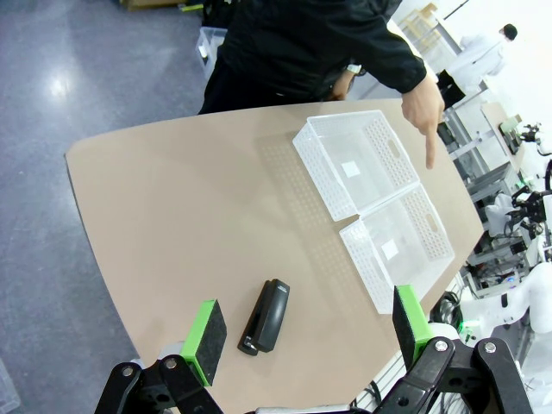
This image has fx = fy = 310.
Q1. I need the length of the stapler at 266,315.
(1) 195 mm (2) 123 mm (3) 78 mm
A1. 2

